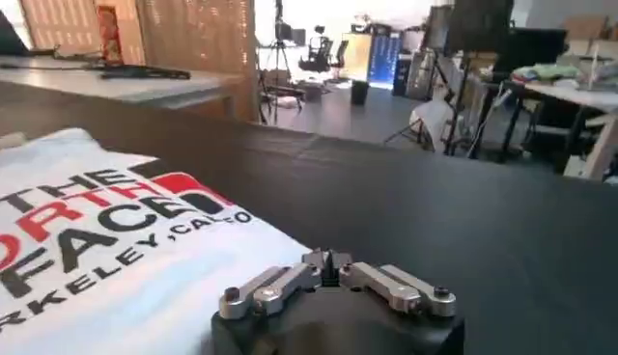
Quick one: depth of point (231, 70) in cm? Roughly is fine.

130 cm

Quick sanity check: point (93, 308) more than 7 cm out from the camera? Answer yes or no.

yes

What depth does the camera see point (31, 132) at in cm? Roughly is fine.

43 cm

Work out how far point (603, 240) is from the camera's viewpoint. (Unit: cm) Roughly is fine.

28 cm

distance from point (231, 70) to point (31, 132) in cm? Roughly is fine.

96 cm

